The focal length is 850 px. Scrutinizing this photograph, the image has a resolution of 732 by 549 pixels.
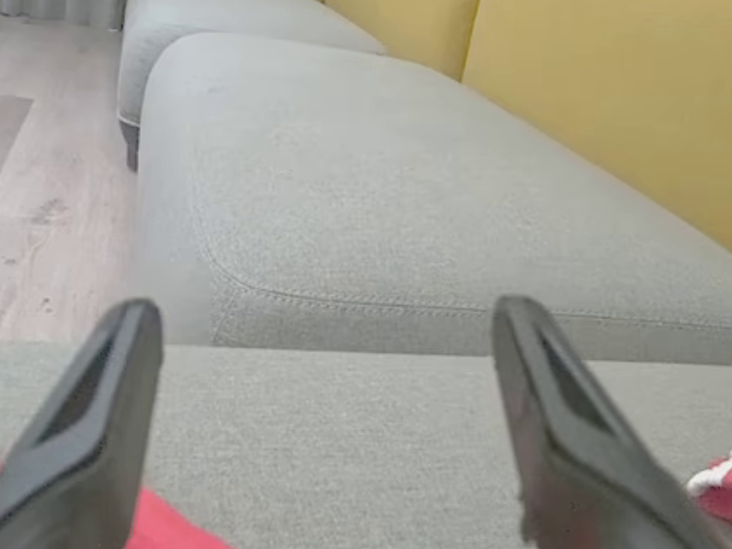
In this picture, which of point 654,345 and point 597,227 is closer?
point 654,345

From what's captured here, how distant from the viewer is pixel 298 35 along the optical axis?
1.713m

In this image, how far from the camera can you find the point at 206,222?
27.09 inches

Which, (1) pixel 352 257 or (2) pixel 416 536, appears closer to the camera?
(2) pixel 416 536

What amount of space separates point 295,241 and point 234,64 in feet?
2.069

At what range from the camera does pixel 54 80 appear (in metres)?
2.396

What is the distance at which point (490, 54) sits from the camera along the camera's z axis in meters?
1.573

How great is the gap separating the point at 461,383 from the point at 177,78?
0.885 m

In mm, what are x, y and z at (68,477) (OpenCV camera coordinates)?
(-28, 19, 77)

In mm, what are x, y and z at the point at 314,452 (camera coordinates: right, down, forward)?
(-21, 71, 341)

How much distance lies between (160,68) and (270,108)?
465 millimetres

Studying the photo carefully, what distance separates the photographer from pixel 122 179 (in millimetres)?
1738

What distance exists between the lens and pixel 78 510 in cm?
7.6

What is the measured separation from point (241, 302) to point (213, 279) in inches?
1.39

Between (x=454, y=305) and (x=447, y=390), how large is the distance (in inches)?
8.84

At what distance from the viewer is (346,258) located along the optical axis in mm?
634

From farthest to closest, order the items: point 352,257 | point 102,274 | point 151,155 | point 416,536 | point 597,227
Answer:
point 102,274 > point 151,155 > point 597,227 > point 352,257 > point 416,536

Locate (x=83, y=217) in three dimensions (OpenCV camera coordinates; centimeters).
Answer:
(-51.0, -10.3, 150.5)

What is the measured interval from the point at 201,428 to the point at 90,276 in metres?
1.026

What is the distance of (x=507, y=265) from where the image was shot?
0.677m

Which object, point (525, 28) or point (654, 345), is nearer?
point (654, 345)

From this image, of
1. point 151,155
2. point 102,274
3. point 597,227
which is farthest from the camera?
point 102,274

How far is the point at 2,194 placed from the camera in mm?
1525
